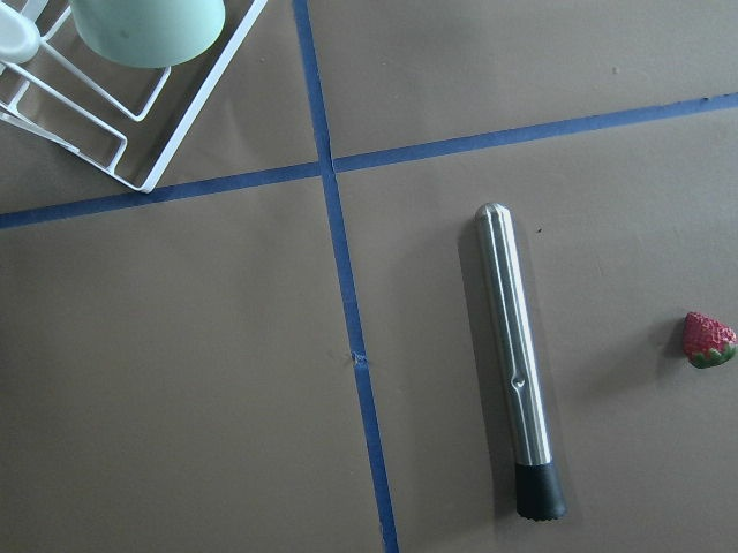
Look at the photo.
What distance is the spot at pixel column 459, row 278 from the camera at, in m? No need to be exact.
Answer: 0.37 metres
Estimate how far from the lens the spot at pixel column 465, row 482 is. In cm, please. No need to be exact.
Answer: 37 centimetres
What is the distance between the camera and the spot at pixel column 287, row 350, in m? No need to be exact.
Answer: 0.36 metres
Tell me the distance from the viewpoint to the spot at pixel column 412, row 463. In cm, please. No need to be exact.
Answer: 37 centimetres
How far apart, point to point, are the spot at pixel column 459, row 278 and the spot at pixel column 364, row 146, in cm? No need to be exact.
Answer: 11 centimetres
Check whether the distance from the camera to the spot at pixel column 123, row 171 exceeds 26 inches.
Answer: no
